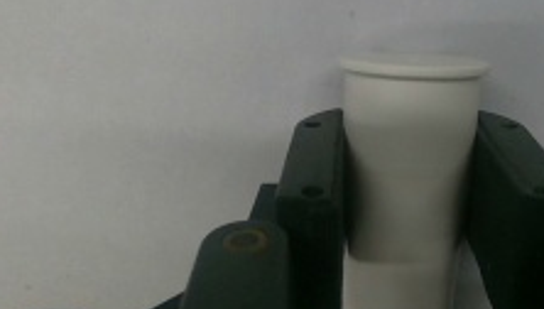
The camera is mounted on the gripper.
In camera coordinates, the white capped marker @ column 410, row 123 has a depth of 8 centimeters.
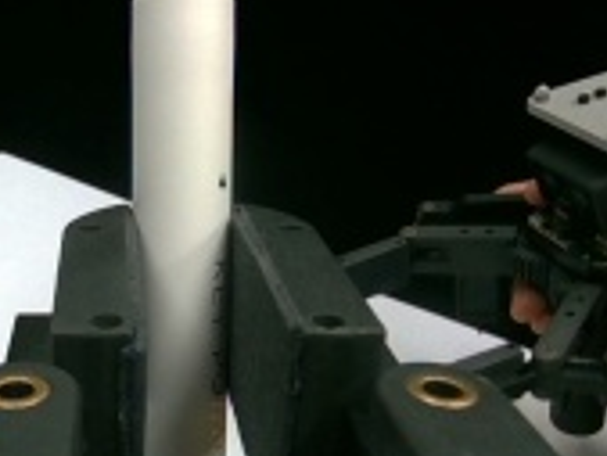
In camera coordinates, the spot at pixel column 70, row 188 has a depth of 58 centimeters.
